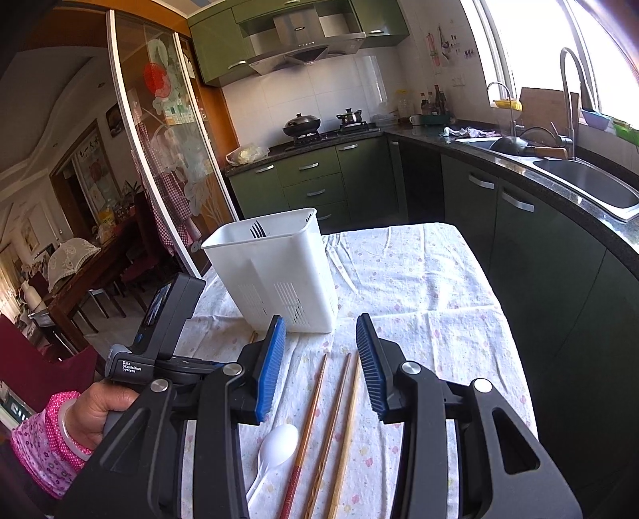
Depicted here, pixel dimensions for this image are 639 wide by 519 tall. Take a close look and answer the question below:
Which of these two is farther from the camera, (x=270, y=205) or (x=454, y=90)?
(x=270, y=205)

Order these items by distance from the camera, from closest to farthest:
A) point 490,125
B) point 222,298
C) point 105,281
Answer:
point 222,298
point 490,125
point 105,281

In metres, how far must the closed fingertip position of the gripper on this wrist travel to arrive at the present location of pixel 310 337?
0.210

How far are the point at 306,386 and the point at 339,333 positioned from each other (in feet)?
0.290

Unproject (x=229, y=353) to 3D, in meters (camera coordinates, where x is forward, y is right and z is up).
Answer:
(0.333, -0.131, -0.133)

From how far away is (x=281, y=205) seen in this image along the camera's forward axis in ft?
6.378

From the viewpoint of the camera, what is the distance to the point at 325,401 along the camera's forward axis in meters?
0.242

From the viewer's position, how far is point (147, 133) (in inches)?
36.11

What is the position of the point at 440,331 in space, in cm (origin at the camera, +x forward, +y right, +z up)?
(27.5, 15.5, -8.5)

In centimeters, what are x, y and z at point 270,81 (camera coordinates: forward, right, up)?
(180.1, -43.2, 169.2)

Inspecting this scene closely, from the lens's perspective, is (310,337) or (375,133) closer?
(310,337)

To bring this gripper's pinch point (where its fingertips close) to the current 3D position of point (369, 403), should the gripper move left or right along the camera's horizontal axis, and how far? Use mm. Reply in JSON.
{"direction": "right", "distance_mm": 54}

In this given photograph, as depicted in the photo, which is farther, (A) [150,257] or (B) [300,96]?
(B) [300,96]

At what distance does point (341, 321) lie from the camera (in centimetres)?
33.9

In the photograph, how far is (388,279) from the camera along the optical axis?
0.385m

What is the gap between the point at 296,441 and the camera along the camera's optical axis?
0.676 ft

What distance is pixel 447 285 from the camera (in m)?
0.334

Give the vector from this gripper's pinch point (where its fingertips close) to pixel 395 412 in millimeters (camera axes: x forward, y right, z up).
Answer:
(-67, 22, -9)

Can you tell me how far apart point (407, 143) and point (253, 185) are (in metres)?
1.196

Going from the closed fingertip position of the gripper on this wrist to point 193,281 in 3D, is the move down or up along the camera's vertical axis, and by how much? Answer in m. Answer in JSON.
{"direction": "up", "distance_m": 0.021}

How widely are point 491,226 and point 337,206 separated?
141.3cm

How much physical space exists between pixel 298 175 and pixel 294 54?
3.395ft

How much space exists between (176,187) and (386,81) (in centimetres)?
204.1

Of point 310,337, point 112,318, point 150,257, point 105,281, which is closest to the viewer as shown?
point 310,337

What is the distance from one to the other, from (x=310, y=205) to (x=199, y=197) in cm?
87.7

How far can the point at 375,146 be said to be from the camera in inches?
65.45

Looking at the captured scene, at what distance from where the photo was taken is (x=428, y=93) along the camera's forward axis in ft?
4.828
